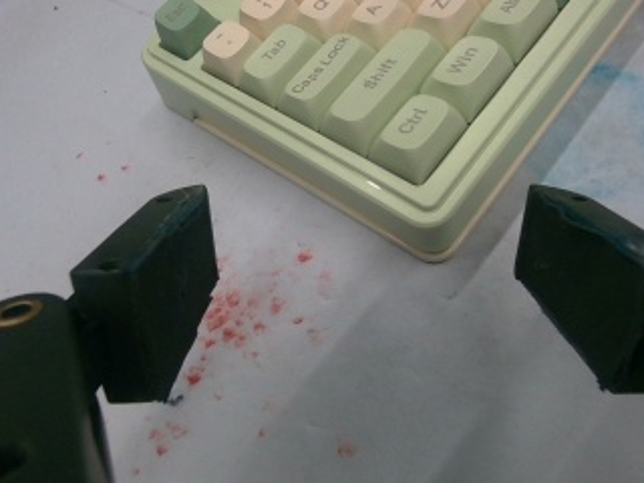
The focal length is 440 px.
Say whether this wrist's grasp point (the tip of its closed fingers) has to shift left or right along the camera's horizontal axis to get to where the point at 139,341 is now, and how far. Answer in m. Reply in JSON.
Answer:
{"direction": "left", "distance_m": 0.041}

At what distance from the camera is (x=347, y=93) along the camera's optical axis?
0.411 ft

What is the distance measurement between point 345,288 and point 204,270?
0.152 ft

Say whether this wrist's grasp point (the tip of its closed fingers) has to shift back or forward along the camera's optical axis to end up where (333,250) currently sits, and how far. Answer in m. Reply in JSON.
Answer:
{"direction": "forward", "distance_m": 0.032}

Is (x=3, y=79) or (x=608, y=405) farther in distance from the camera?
(x=3, y=79)

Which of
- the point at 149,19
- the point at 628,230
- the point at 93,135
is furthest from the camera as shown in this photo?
the point at 149,19

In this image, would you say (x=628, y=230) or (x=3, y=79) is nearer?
(x=628, y=230)

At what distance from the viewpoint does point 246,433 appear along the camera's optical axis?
0.123 m

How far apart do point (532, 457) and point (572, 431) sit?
1.1cm

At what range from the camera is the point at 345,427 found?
0.114 meters

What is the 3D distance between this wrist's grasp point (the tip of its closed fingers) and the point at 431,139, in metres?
0.028

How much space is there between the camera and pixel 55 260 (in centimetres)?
18.1

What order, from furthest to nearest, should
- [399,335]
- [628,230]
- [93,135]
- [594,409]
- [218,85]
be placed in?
1. [93,135]
2. [218,85]
3. [399,335]
4. [594,409]
5. [628,230]

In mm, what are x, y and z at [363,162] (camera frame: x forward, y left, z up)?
(121, -12, 22)

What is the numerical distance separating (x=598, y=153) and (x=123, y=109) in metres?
0.200

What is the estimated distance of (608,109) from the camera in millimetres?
127

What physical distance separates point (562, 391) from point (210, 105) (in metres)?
0.137

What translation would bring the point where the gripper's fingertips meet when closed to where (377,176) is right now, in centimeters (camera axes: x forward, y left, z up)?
(1.1, -0.5, 1.3)

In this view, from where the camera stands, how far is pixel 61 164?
0.209 meters

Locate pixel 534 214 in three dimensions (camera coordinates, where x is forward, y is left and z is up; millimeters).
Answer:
(93, -47, 6)

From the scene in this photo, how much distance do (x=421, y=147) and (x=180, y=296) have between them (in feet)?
0.222

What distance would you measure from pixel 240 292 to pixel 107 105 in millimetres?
136

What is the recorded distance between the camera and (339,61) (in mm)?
131

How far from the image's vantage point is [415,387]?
0.369 feet

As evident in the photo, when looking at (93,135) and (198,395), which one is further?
(93,135)

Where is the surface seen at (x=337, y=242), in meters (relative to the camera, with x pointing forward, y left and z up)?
(0.140, -0.005, 0.000)

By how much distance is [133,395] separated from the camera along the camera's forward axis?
0.258ft
